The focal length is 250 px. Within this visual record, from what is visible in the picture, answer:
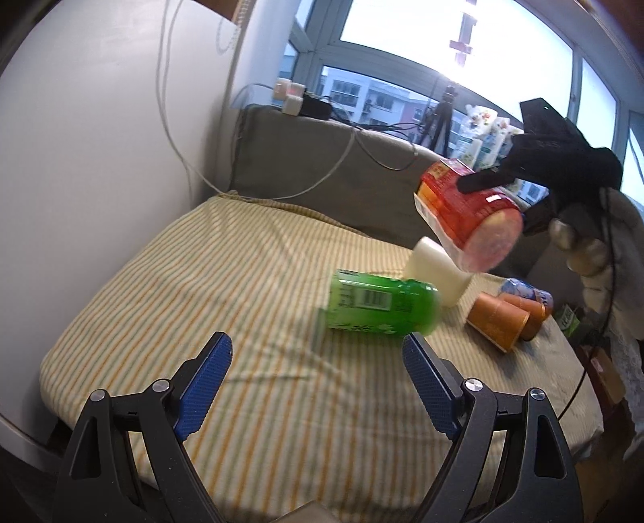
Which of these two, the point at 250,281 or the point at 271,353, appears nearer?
the point at 271,353

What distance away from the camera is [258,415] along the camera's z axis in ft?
0.511

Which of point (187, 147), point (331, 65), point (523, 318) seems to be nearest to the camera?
point (523, 318)

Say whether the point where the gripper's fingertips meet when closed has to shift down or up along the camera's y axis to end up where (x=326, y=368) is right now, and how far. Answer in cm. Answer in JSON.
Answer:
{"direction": "down", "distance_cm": 5.4}

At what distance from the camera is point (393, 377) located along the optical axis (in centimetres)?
21.1

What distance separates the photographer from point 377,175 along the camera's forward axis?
452 mm

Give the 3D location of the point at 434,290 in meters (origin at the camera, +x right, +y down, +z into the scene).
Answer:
(0.124, 0.024, 0.241)

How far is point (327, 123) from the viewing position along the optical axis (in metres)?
0.418

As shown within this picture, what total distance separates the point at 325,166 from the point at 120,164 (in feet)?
1.188

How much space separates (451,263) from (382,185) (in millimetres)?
227

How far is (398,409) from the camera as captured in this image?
18.2 centimetres

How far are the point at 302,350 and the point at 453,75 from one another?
25.68 inches

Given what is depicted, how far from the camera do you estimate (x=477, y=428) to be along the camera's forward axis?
4.8 cm

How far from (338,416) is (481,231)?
0.184 metres

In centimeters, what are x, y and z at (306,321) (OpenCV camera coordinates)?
(-1.2, 5.4, 24.8)

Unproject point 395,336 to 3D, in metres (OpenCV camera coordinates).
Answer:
(0.085, 0.075, 0.254)

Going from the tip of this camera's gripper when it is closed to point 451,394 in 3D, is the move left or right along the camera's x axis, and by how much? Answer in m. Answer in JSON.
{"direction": "right", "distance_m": 0.044}

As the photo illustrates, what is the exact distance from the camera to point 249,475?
4.55 inches

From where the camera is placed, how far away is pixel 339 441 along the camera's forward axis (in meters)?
0.151

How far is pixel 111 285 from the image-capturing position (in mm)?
208

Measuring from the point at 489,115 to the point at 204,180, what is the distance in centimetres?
75.2

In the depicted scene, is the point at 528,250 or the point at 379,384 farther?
the point at 528,250

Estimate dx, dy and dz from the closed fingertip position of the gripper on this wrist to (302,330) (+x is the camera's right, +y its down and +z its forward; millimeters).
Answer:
(-15, 26, 107)

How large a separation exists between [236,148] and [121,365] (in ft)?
1.487

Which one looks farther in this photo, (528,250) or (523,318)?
(528,250)

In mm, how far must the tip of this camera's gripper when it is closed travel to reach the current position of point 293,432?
89

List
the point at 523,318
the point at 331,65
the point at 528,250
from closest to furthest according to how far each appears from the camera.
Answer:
the point at 523,318 → the point at 528,250 → the point at 331,65
